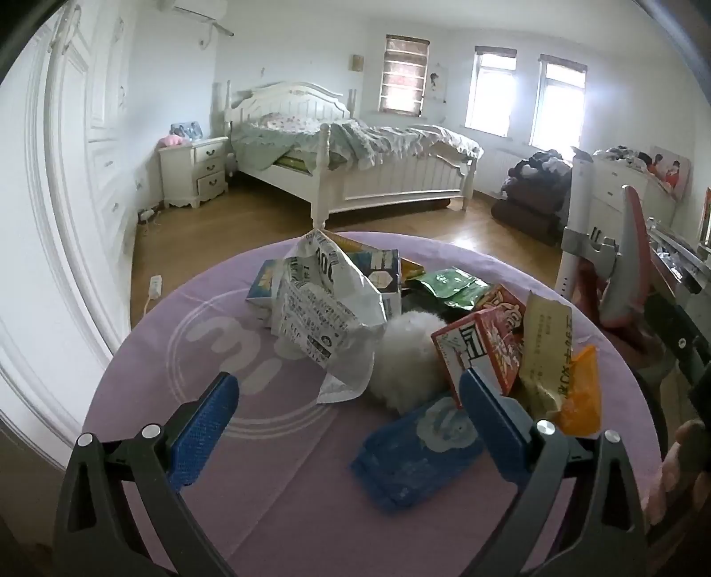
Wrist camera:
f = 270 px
> Who is nearer to the camera, the spot at pixel column 512, row 121 or the tan wrapper at column 547, row 346? Use a full sentence.
Between the spot at pixel column 512, row 121 and the tan wrapper at column 547, row 346, the lens is nearest to the tan wrapper at column 547, row 346.
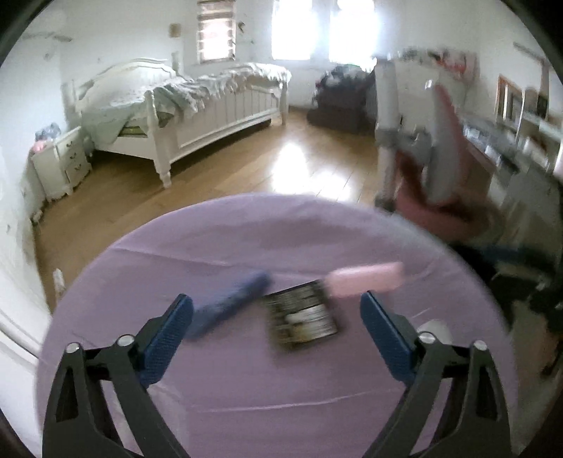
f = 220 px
> Who is nearer to the camera, the pink tube at column 366, row 280 or the spot at pixel column 268, row 189? Use a full sentence.
Between the pink tube at column 366, row 280 and the spot at pixel column 268, row 189, the lens is nearest to the pink tube at column 366, row 280.
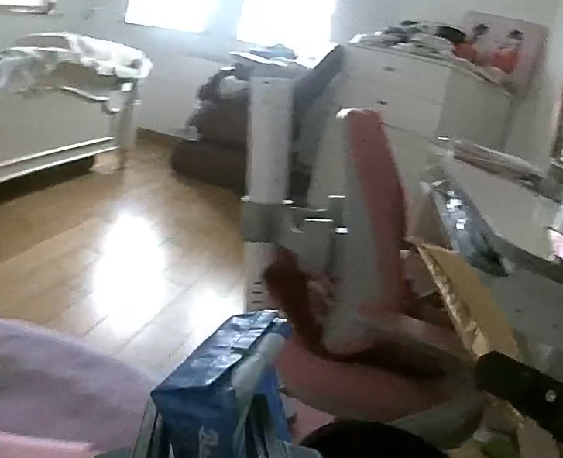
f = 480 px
> Who is nearer to the camera, the pink chair at column 366, row 243 or the blue drink carton at column 222, row 435? Use a full sentence.
Between the pink chair at column 366, row 243 and the blue drink carton at column 222, row 435, the lens is nearest to the blue drink carton.
